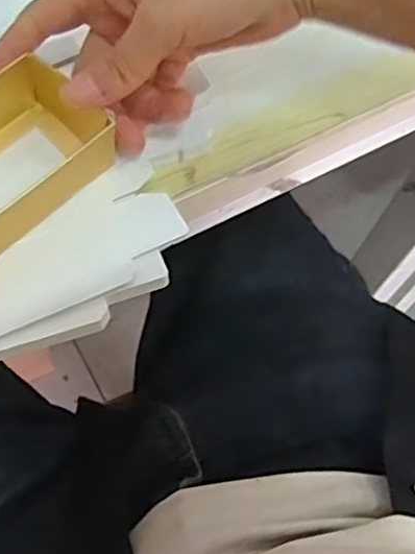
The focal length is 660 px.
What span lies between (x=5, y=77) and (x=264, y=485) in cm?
24.7

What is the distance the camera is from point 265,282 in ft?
1.628

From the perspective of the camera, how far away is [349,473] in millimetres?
373

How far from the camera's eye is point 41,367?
38.91 inches

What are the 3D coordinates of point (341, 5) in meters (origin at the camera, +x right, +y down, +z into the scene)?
(0.049, -0.103, 0.262)

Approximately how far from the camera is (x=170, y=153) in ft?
1.024

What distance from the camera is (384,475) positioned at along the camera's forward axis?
0.369 metres

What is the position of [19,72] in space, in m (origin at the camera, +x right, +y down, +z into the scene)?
(-0.089, -0.097, 0.302)

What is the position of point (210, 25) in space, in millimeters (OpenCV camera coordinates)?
(0, -94, 251)

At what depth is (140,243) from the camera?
27.9 centimetres

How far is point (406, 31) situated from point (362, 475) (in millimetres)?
223

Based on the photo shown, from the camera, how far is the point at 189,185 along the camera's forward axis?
31.4 centimetres

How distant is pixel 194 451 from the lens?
1.289ft

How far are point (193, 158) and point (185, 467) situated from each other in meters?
0.180

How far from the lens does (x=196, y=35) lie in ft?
0.833
